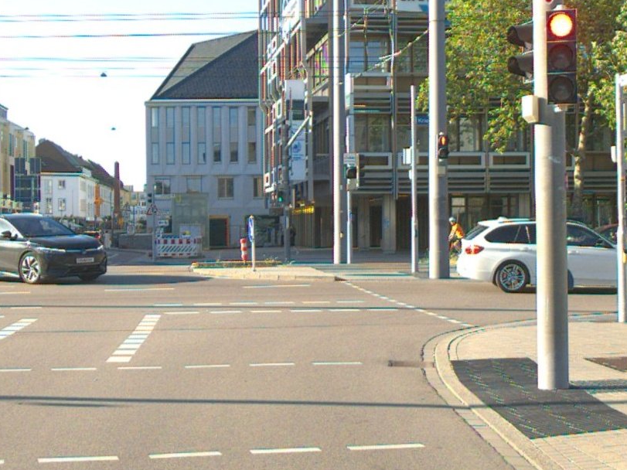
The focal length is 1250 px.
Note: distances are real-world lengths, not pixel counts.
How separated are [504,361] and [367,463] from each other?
5801 mm

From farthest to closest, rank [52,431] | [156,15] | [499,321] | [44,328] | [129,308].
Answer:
1. [156,15]
2. [129,308]
3. [499,321]
4. [44,328]
5. [52,431]

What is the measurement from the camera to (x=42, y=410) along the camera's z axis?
9.88 m

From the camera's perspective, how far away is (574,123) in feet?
225

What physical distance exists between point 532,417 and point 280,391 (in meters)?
2.38

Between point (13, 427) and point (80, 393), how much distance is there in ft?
6.28

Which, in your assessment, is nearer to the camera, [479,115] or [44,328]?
[44,328]

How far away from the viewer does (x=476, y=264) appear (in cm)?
2567

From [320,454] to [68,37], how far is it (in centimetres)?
2989

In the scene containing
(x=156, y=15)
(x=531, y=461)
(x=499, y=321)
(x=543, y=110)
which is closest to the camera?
(x=531, y=461)

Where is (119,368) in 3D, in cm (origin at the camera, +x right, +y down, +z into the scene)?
(-202, 132, 1296)

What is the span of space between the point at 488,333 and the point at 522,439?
8.03 m

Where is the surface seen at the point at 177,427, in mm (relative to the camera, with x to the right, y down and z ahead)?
(-1004, 1350, 9203)

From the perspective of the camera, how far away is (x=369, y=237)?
74.8 meters

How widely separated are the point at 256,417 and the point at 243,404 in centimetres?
70

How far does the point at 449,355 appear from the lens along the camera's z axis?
14.1 meters

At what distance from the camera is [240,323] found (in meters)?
18.4

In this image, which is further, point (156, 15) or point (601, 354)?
point (156, 15)

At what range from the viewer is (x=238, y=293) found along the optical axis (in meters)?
24.9

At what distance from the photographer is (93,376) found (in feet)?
40.1

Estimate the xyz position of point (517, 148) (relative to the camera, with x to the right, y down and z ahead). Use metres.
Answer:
(11.21, -4.54, 68.69)

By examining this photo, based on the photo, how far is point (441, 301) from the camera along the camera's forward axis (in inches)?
898
